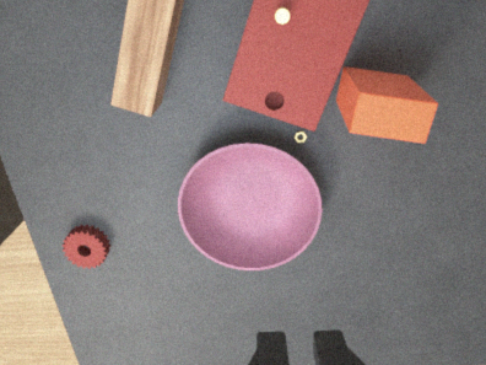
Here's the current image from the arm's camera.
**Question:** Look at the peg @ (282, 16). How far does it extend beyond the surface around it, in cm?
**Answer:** 1.4 cm

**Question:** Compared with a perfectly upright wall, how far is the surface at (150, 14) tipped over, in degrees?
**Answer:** 90°

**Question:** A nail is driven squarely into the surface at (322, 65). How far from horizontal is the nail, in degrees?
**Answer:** 90°

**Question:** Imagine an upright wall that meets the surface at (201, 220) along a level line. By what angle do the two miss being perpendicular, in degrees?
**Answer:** 40°

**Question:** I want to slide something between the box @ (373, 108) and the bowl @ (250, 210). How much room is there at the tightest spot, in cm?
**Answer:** 5.7 cm

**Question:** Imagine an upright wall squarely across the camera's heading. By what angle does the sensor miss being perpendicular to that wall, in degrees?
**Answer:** 25°

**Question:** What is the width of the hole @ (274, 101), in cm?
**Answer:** 1.7 cm

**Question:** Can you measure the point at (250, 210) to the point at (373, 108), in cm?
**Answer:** 18.0 cm

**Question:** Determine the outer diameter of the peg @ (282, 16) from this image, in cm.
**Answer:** 1.1 cm

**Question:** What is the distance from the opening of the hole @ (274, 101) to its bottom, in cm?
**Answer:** 1.3 cm

